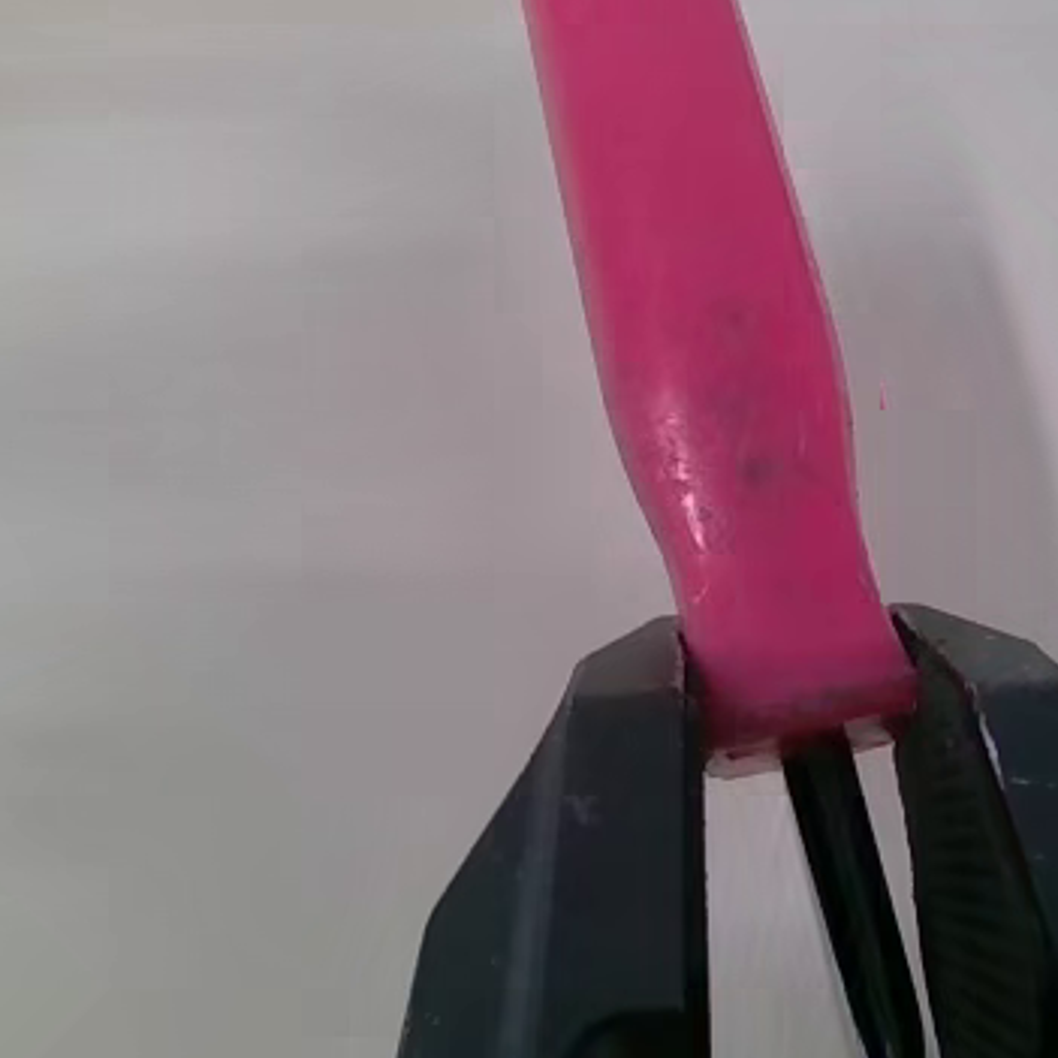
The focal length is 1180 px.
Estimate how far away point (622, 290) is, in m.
0.098
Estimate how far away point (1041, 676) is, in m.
0.079
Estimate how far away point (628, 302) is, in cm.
9.7
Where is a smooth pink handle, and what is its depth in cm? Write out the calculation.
Position in the image: (718, 357)
Endpoints: (593, 336), (818, 279)
Size in pixels = √((818 − 593)² + (336 − 279)²) = 232 px
Real size ≈ 1.9 cm
Distance = focal length × real size / size in pixels = 1180 × 1.9 / 232 = 9.7 cm
